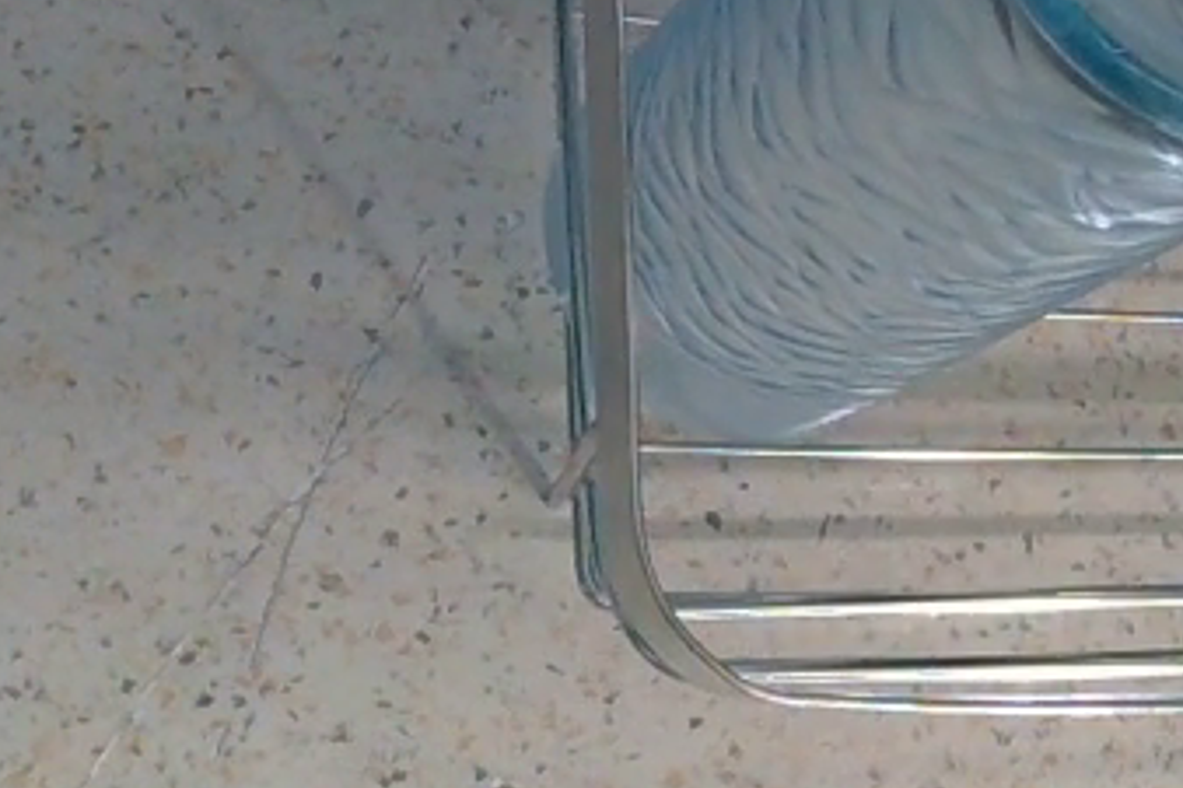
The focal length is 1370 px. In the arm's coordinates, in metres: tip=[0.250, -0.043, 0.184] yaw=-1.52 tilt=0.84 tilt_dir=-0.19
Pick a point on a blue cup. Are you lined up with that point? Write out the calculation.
Blue cup: at (1016, 57)
Going straight down, the gripper lands at: (306, 712)
Gap right in the picture ≈ 0.054 m
Gap up in the picture ≈ 0.065 m
Picture right, in the arm's axes = (cos(yaw), sin(yaw)) = (cos(-1.52), sin(-1.52)) = (0.051, -0.999)
Picture up, in the arm's axes = (-sin(yaw), cos(yaw)) = (0.999, 0.051)
Move = gap right · picture right + gap up · picture up = 0.054 · (0.051, -0.999) + 0.065 · (0.999, 0.051) = (0.068, -0.051) m
New position = tip + move = (0.250, -0.043) + (0.068, -0.051) = (0.318, -0.094) m
Distance to move = √(0.068² + (-0.051)²) = 0.085 m
Lined up (within 0.02 m)? 0.085 ≥ 0.02, so no
